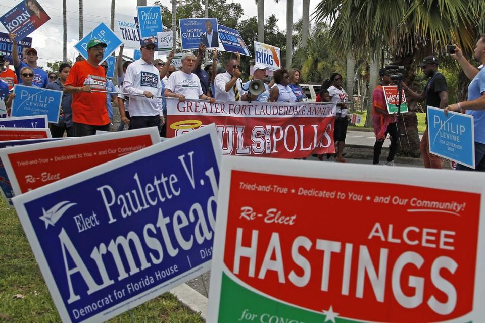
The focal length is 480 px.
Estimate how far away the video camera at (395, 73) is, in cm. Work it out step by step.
Opposite edges: (386, 72), (405, 72)
Actual size ≈ 35.4 cm
Size in pixels = 405 - 386 = 19 px
Depth = focal length · actual size / size in pixels = 480 · 35.4 / 19 = 894.3 cm
